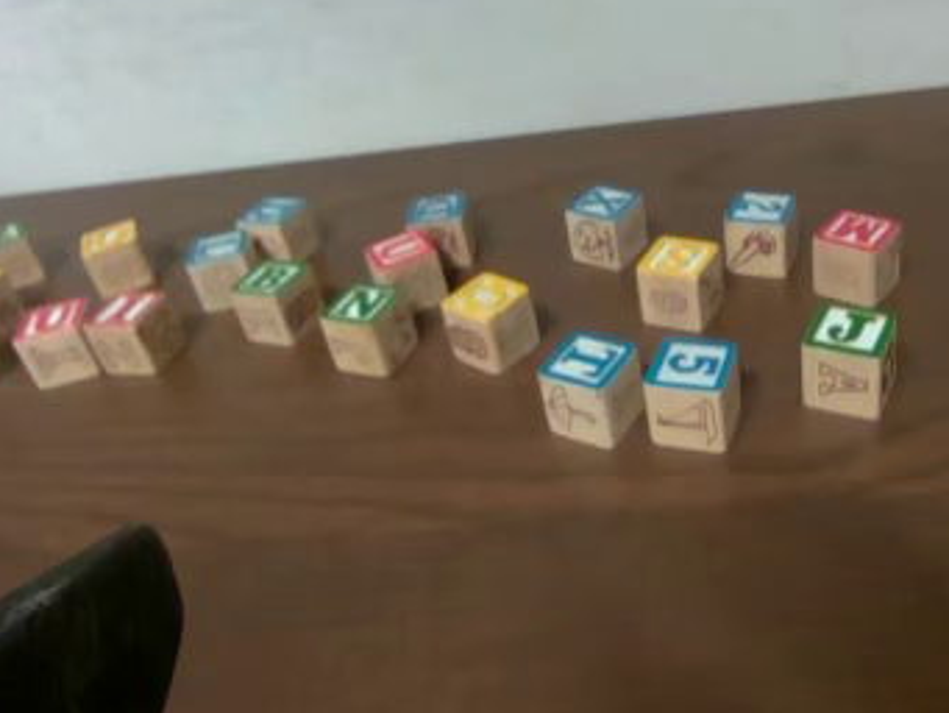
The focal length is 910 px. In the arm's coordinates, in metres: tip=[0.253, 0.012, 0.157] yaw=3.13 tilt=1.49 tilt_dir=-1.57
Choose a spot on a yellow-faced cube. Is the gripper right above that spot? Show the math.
Yellow-faced cube: pixel (677, 268)
Going straight down, the gripper lands: below the picture
Error right in the picture ≈ 0.012 m
Error up in the picture ≈ 0.278 m
Picture right, in the arm's axes = (cos(yaw), sin(yaw)) = (cos(3.13), sin(3.13)) = (-1.000, 0.012)
Picture up, in the arm's axes = (-sin(yaw), cos(yaw)) = (-0.012, -1.000)
Move = error right · picture right + error up · picture up = 0.012 · (-1.000, 0.012) + 0.278 · (-0.012, -1.000) = (-0.015, -0.278) m
New position = tip + move = (0.253, 0.012) + (-0.015, -0.278) = (0.238, -0.266) m
Length of the move = √((-0.015)² + (-0.278)²) = 0.278 m
Lined up (within 0.02 m)? 0.278 ≥ 0.02, so no
